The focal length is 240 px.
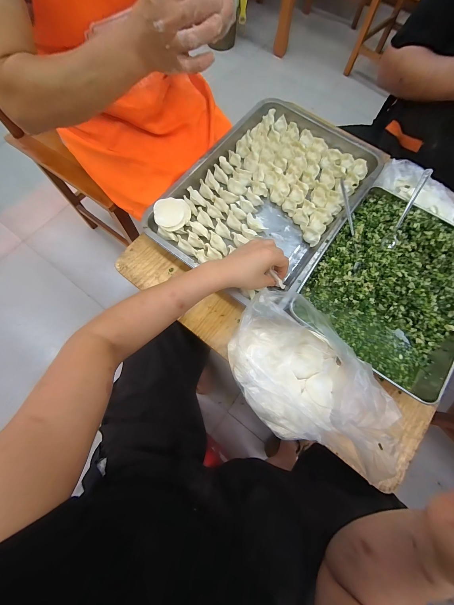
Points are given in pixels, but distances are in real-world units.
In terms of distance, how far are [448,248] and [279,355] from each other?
0.374 metres

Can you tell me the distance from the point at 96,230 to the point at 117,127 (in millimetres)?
633

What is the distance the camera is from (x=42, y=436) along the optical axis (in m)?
0.192

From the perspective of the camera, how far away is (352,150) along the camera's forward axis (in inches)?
21.80

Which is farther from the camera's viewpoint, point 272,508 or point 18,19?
point 272,508

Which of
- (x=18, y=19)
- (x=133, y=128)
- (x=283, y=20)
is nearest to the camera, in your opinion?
(x=18, y=19)

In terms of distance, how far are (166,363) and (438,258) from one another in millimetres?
567

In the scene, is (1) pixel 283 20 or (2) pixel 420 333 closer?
(2) pixel 420 333

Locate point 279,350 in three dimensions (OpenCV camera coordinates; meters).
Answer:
(0.087, 0.080, 0.388)

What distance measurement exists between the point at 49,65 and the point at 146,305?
0.334 m

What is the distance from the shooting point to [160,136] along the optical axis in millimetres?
544

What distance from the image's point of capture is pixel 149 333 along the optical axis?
34.3cm

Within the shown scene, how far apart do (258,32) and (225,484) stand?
248.1 cm

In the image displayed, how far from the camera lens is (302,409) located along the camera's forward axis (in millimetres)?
345

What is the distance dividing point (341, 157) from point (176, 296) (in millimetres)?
512

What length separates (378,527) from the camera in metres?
0.261

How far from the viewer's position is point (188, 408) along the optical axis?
19.06 inches

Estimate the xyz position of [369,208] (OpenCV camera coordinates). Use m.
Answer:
(0.302, -0.199, 0.498)

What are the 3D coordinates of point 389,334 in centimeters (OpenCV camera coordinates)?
(30.4, 6.0, 44.1)

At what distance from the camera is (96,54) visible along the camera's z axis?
1.007 feet

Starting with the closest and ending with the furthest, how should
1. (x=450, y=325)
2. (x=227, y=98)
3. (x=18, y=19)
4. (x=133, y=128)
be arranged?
(x=18, y=19) → (x=450, y=325) → (x=133, y=128) → (x=227, y=98)

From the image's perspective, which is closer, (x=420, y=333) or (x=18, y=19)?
(x=18, y=19)

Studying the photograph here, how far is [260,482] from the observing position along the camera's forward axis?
1.654 ft
